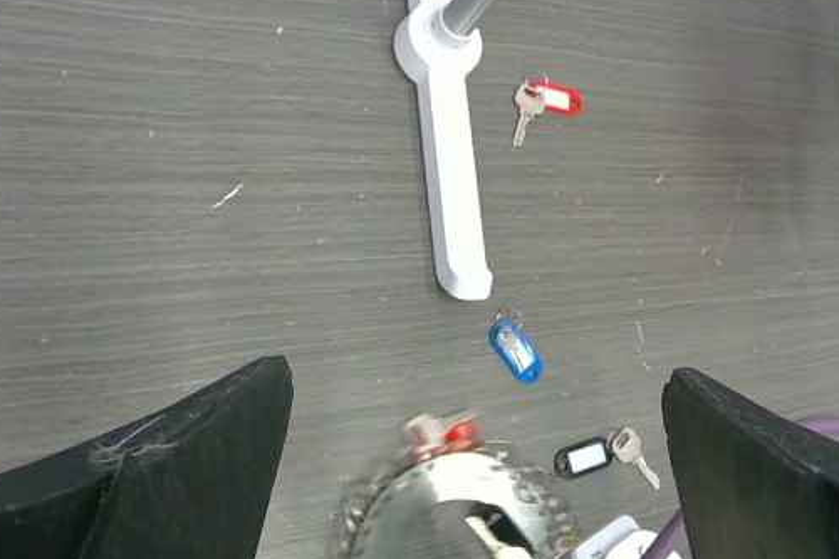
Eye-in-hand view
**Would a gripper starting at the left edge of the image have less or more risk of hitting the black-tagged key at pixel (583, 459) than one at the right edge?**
Less.

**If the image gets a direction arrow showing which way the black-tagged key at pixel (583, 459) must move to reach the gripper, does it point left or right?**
Left.

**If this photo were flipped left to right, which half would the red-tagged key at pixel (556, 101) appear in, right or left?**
Left.

